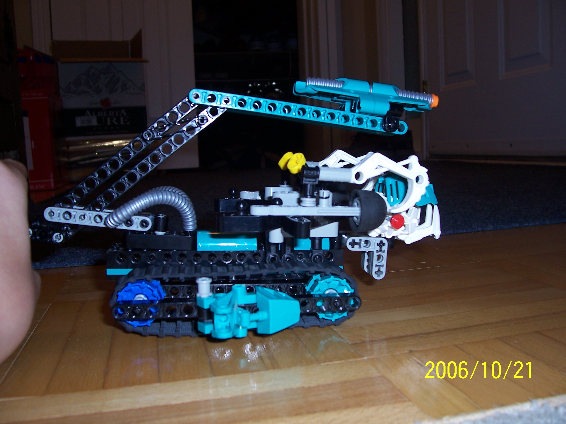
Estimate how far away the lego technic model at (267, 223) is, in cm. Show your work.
Edge pixels: (30, 234), (436, 198)
True size ≈ 22.8 cm
Size in pixels = √((436 − 30)² + (234 − 198)²) = 408 px
Focal length ≈ 560 px
Depth = focal length × true size ÷ size in pixels = 560 × 22.8 ÷ 408 = 31.3 cm
